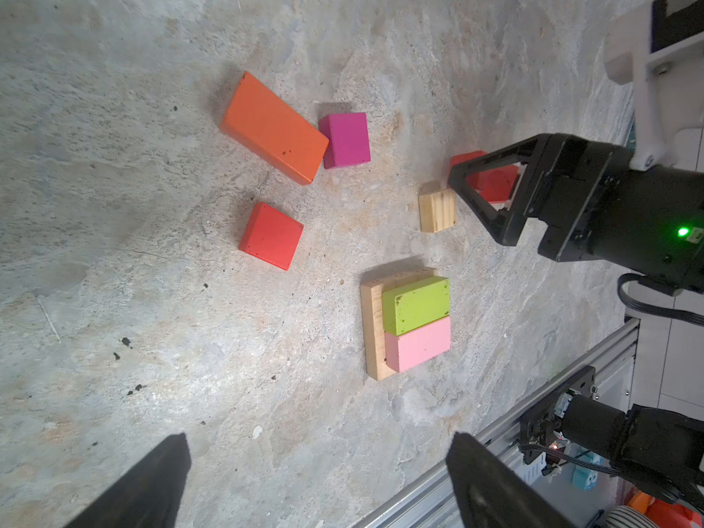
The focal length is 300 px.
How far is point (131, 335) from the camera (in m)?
0.17
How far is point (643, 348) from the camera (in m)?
0.59
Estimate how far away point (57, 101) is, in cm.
13.7
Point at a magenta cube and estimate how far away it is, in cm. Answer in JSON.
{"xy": [344, 128], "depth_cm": 19.6}
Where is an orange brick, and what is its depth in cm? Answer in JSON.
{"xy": [261, 120], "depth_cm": 16.9}
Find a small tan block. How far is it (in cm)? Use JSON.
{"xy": [436, 203], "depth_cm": 24.8}
